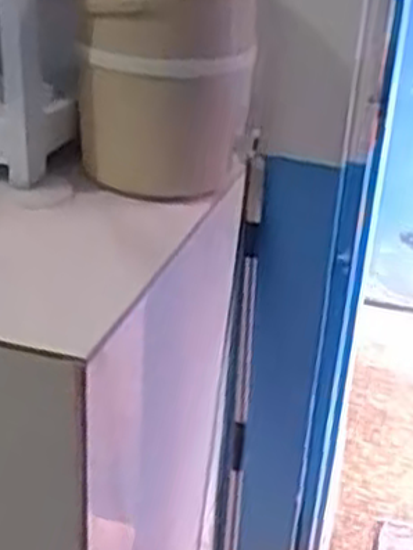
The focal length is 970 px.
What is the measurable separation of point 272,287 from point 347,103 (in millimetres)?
371

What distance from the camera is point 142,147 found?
1217 millimetres

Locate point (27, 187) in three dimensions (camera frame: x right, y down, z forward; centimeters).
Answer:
(-23.0, -11.1, 125.1)

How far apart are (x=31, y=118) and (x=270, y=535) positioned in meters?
0.90

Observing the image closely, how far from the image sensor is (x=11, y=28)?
3.970 ft

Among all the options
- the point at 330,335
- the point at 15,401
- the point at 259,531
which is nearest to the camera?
the point at 15,401

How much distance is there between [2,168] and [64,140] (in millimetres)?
89

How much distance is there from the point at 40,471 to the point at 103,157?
431 mm

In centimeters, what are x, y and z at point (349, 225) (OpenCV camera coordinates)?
(21.7, -7.4, 148.4)

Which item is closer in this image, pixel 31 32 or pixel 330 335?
pixel 31 32

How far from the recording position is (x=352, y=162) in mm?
1388

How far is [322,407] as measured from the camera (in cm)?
164.7

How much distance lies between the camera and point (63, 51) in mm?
1238

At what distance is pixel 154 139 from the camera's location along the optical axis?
120.5 centimetres

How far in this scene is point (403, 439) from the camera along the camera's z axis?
2627mm

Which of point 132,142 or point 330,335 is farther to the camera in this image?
point 330,335

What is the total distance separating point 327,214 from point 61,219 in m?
0.41

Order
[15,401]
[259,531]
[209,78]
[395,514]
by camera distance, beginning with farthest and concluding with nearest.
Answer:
[395,514] > [259,531] > [209,78] > [15,401]

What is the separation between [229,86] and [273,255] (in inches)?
16.12

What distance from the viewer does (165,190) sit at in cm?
123.7

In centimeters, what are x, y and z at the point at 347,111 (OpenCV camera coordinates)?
(18.9, -21.8, 134.2)

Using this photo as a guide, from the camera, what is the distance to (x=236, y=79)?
1.22m

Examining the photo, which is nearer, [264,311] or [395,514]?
[264,311]
